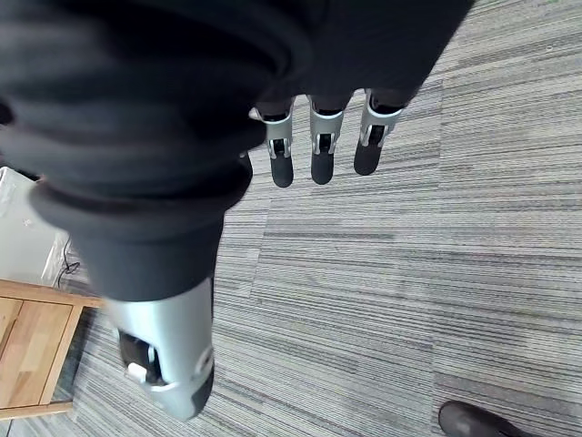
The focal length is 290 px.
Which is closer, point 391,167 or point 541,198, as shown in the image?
point 541,198

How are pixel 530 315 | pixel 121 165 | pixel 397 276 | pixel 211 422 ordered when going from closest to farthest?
pixel 121 165
pixel 530 315
pixel 397 276
pixel 211 422

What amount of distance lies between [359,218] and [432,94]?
34.6cm

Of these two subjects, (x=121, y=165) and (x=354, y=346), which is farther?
(x=354, y=346)

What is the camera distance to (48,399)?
100.3 cm

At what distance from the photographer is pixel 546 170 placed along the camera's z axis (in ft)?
1.723

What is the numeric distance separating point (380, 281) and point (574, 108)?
0.483m

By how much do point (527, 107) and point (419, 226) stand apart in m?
0.311

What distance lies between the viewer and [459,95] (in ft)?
2.148

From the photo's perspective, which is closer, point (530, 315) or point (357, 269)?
point (530, 315)

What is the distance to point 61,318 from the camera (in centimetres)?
103.9

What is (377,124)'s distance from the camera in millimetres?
141

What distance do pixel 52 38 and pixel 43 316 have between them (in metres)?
1.278

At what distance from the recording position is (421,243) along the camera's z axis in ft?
1.972

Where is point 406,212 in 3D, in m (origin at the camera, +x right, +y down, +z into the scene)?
(0.285, -0.044, 0.637)

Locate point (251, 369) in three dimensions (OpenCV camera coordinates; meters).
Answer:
(-0.064, 0.341, 0.718)

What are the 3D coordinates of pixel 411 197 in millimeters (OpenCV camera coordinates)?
(299, -79, 642)

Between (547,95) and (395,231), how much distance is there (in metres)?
0.390

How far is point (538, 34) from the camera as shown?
601 mm

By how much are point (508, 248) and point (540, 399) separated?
0.245 m

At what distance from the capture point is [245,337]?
0.758 meters

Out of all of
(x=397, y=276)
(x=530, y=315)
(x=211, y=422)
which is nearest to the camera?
(x=530, y=315)

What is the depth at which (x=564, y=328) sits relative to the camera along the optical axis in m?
0.456
